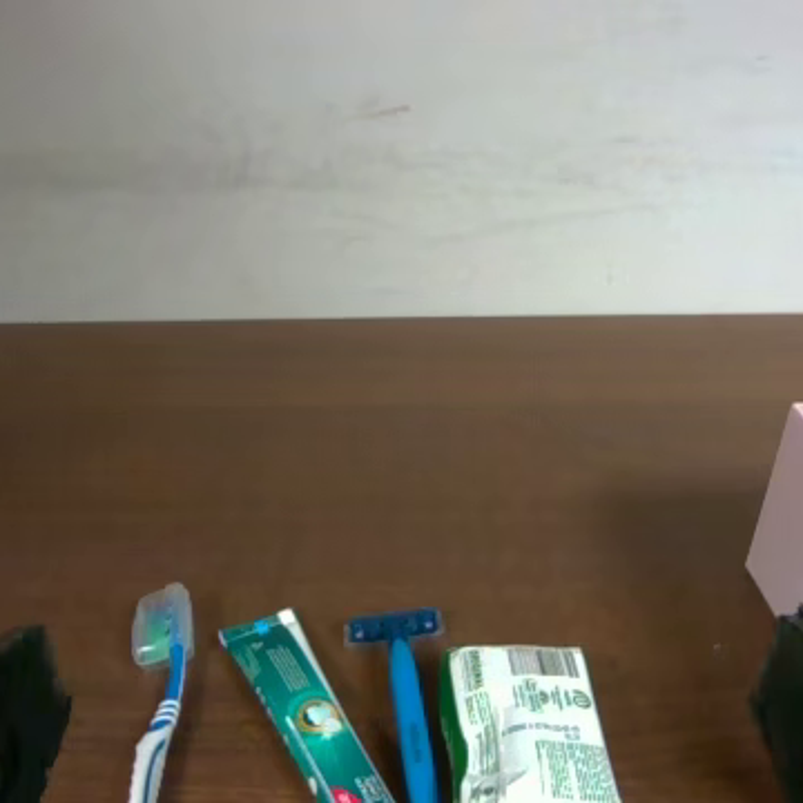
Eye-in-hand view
[INFO] the green toothpaste tube at (268, 645) fingertip range: 22.7 cm
[INFO] L/R of the blue-white toothbrush at (163, 610) w.r.t. gripper: left
[INFO] the blue razor at (393, 627) L-R distance from jaws: left 1.0 cm
[INFO] forward gap from the jaw tips along the gripper's pointing direction to the blue-white toothbrush at (163, 610): 17.2 cm
